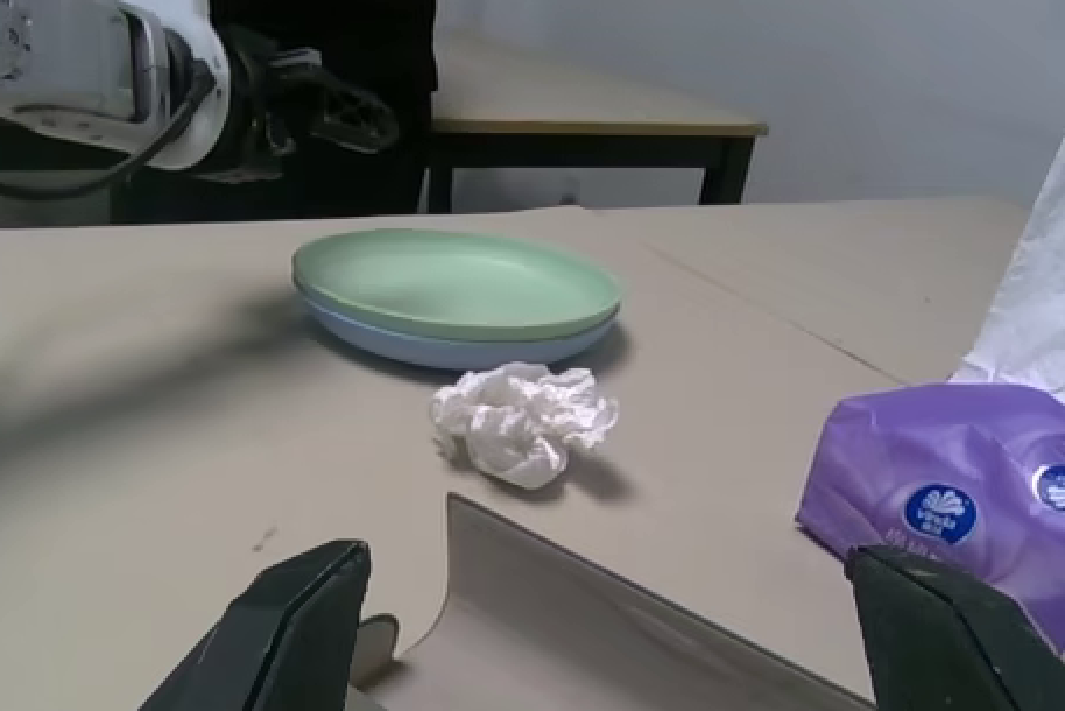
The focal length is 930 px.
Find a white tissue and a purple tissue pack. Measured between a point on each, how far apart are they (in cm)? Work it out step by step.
White tissue: pixel (520, 418), depth ≈ 38.6 cm
Purple tissue pack: pixel (982, 476), depth ≈ 32.6 cm
Difference in the image plane ≈ 16.4 cm
Depth difference = 38.6 - 32.6 = 6.0 cm
Distance = sqrt(difference in the image plane^2 + depth difference^2) = sqrt(16.4^2 + 6.0^2) = 17.5 cm
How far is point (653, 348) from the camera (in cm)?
56.5
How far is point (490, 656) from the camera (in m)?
0.300
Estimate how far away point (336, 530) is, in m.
0.357
